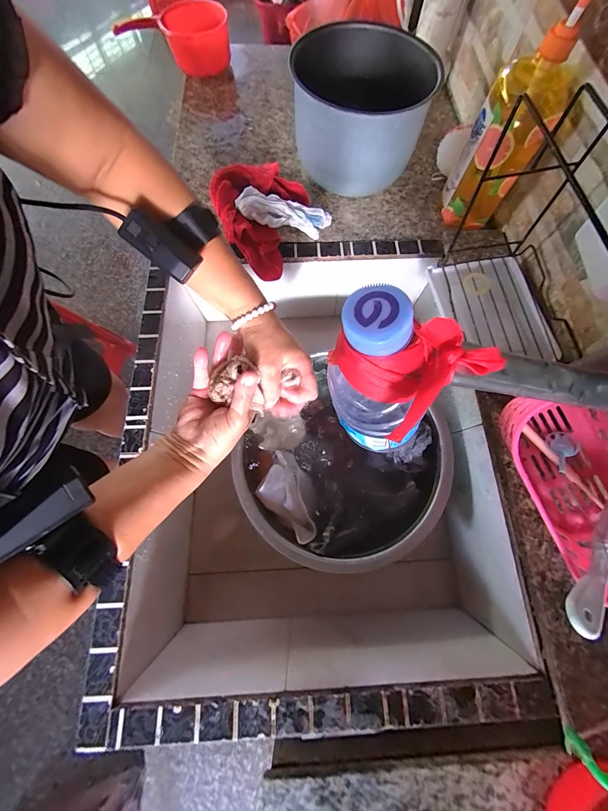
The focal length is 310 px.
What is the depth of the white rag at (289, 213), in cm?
54.8
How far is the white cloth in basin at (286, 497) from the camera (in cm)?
49.4
